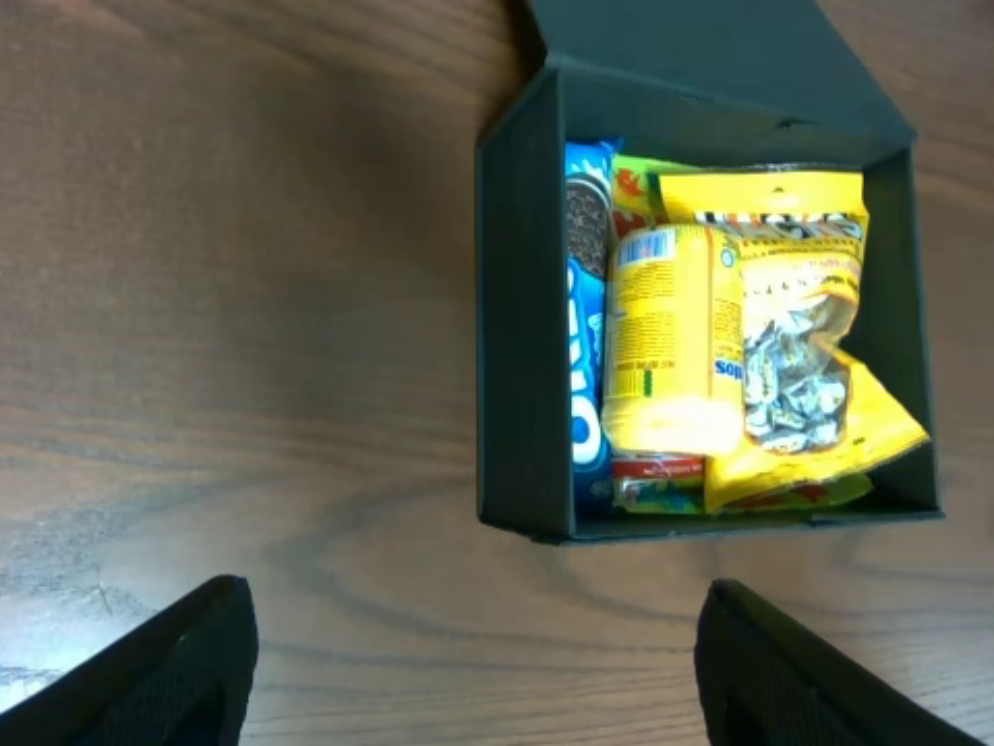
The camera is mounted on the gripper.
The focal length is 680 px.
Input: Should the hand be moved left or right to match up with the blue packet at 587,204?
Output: right
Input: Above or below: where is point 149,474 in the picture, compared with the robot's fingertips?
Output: In the picture, point 149,474 is above the robot's fingertips.
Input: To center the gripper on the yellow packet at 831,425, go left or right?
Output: From what I can see, right.
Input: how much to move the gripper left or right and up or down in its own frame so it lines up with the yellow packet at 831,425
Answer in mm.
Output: Move 167 millimetres right and 86 millimetres down.
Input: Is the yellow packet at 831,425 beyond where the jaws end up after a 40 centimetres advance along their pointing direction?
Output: no
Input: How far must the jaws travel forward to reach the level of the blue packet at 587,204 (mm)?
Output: Approximately 227 millimetres.
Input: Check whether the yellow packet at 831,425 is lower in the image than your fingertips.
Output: No.
